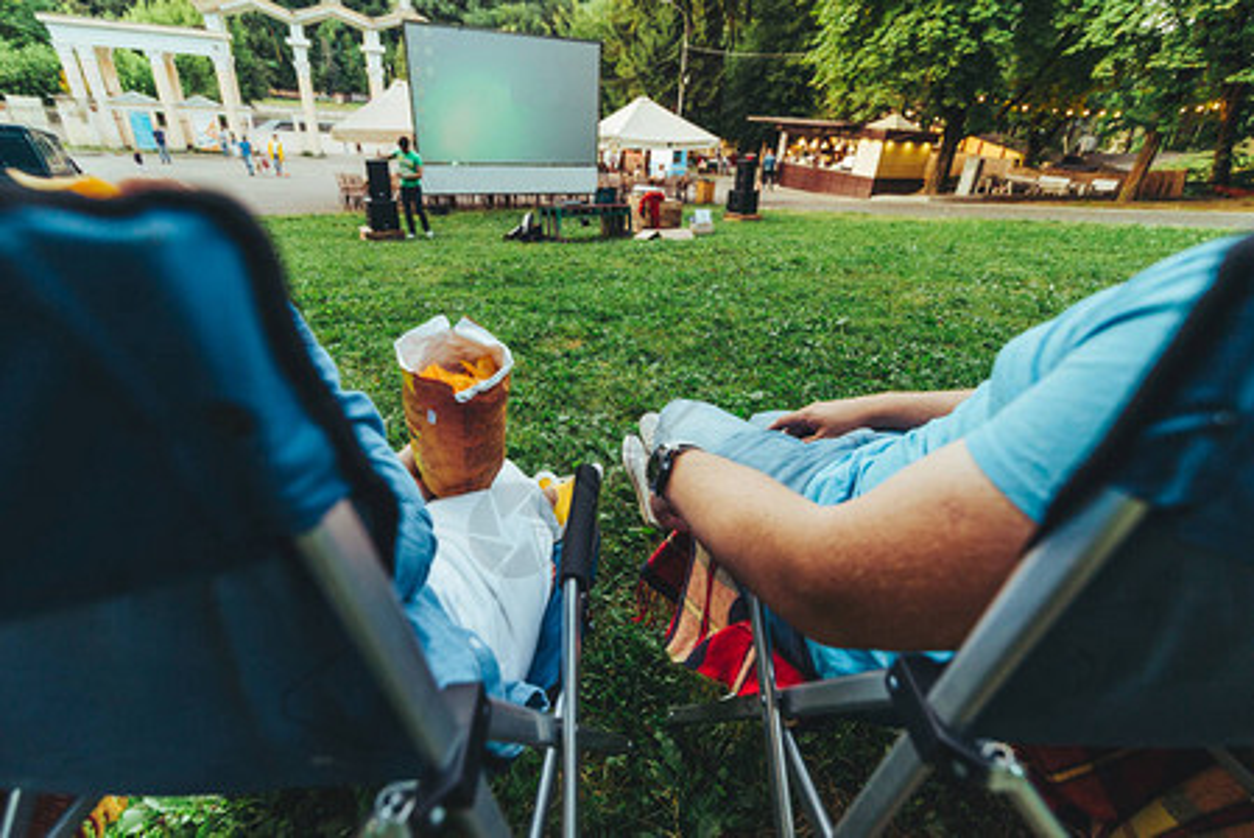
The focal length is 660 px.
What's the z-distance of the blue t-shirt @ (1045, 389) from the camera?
62.6 centimeters.
